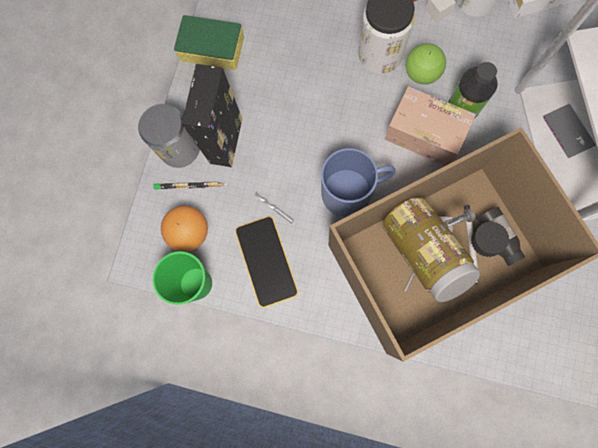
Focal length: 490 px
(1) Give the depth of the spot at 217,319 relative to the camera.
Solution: 141.7cm
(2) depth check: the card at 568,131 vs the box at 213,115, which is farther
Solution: the card
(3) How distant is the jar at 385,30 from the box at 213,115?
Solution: 30.1cm
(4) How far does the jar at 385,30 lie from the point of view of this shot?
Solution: 76.1cm
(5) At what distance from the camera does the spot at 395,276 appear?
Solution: 81.3cm
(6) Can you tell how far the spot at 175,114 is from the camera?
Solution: 77.3cm
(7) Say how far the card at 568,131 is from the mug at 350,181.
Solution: 38.4cm
